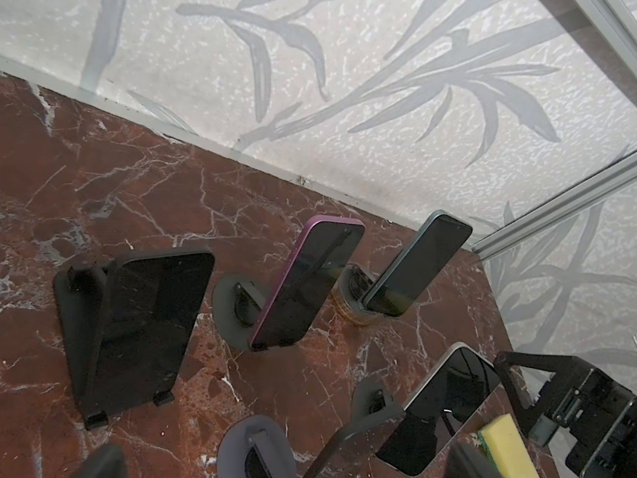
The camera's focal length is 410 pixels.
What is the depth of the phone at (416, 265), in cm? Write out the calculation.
Physical span ≈ 14.3 cm
Opposite edges: (377, 312), (456, 218)
Apparent span = √((456 - 377)² + (312 - 218)²) = 123 px
Distance = focal length × physical span / apparent span = 410 × 14.3 / 123 = 47.7 cm
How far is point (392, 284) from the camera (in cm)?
49.4
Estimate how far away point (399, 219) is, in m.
0.768
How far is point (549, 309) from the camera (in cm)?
78.3
